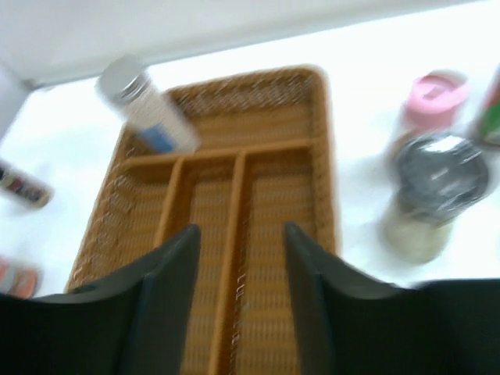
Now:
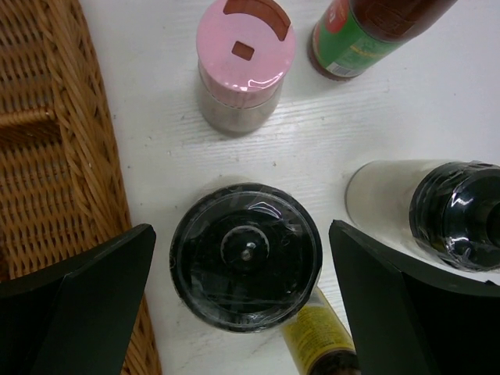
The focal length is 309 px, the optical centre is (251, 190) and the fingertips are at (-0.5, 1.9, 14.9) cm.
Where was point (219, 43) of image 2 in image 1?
[415, 95]
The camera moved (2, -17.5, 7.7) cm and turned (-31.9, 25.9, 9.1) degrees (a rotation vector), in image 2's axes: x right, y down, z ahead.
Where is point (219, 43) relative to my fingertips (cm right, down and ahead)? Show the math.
In image 1: (415, 95)
Lens distortion: small
Without the rotation = (415, 95) rotated by (31.9, -25.9, -9.1) degrees = (255, -154)
Disparity in y = -154 − 43 = -197 px
Pixels from centre = -154 − 190 = -344 px
Depth = (focal length × move down − pixels from centre × move ahead) / disparity = (309 × (-17.5) − (-344) × 7.7) / (-197) = (-5407.5 − (-2648.8)) / (-197) = -2758.7 / (-197) = 14.0 cm
Right of the camera = (x − centre x) × depth / focal length = (219 − 251) × 14.0 / 309 = -1.4 cm
Down from the camera = (y − centre y) × depth / focal length = (43 − 190) × 14.0 / 309 = -6.7 cm
Offset = (right, down, depth) − fingertips = (-1.4, -6.7, 14.0) − (-0.5, 1.9, 14.9) = (-0.9, -8.6, -0.9) cm
If I closed now, would that point be between the fingertips? no
